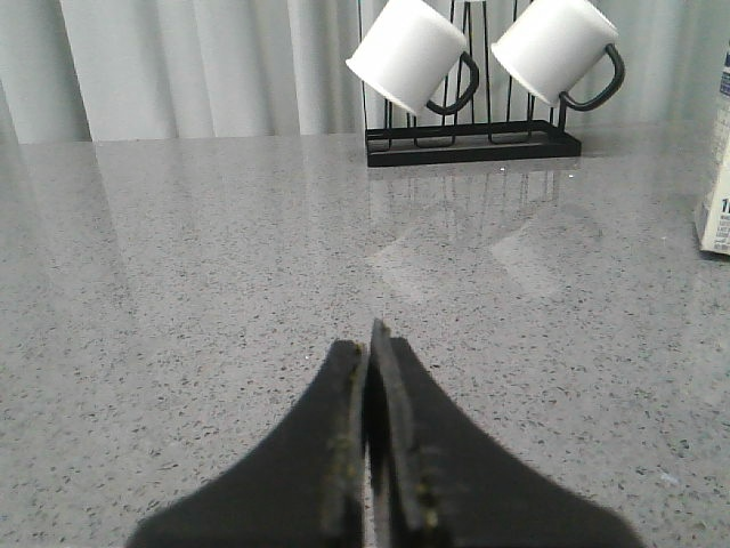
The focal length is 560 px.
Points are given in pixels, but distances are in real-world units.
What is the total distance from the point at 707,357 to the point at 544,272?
107 mm

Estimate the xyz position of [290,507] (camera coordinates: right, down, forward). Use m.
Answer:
(-0.008, 0.028, 0.061)

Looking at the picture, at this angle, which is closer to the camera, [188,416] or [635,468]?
[635,468]

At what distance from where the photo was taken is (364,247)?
0.40 metres

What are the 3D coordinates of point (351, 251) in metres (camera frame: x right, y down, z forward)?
(-0.010, 0.002, 0.396)

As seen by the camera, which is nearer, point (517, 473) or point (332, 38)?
point (517, 473)

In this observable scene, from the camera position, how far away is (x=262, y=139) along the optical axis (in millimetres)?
753

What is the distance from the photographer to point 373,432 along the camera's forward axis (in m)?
0.11

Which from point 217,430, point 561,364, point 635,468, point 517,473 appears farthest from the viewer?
point 561,364

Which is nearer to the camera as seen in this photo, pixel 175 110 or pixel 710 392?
pixel 710 392

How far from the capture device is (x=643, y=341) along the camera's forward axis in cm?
27.6

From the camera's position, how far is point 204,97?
0.78m

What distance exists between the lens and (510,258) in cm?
37.3

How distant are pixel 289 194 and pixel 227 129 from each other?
307mm

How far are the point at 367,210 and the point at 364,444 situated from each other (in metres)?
0.39

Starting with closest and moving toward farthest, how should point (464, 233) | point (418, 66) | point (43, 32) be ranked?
1. point (464, 233)
2. point (418, 66)
3. point (43, 32)

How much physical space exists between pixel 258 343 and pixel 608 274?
0.21 m

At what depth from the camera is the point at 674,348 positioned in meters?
0.27

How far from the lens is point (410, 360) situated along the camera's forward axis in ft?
0.35

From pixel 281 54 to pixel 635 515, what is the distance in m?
0.69

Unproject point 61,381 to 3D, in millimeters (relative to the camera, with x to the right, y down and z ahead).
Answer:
(-147, 64, 271)

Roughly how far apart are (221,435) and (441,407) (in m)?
0.17

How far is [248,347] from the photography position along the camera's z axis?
0.949ft
